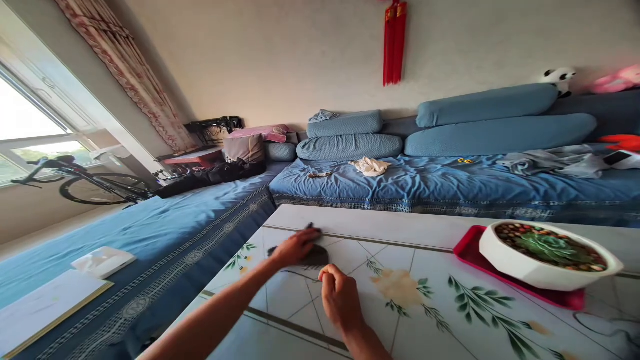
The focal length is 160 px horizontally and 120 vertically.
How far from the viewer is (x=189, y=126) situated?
2125 mm

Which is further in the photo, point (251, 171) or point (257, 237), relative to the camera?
point (251, 171)

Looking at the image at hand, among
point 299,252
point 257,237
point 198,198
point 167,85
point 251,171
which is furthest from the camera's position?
point 167,85

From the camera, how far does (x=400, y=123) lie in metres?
1.209

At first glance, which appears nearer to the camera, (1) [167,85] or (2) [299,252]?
(2) [299,252]

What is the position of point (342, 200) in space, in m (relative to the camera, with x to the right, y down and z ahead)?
(0.186, 0.178, 0.967)

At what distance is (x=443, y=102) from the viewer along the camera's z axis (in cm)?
103.3

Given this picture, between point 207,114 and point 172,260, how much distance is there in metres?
1.998

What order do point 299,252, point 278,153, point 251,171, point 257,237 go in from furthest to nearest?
point 278,153 > point 251,171 > point 257,237 > point 299,252

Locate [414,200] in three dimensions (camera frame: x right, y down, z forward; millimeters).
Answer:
(543, 151, 829)

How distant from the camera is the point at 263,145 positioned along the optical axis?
1487 millimetres

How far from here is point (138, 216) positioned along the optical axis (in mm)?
1017

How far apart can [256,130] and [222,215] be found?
1108 mm

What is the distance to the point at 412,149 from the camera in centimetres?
118.4

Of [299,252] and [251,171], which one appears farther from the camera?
[251,171]

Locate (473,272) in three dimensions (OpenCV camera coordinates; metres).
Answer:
(0.363, 0.279, 0.350)

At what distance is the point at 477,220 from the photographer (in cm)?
48.9

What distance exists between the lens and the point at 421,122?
1111mm

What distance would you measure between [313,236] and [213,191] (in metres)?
1.018

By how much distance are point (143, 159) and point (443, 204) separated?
3018 millimetres

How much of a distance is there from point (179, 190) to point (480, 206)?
1983 millimetres

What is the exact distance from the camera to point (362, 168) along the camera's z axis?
108.3cm

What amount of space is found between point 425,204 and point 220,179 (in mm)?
1428
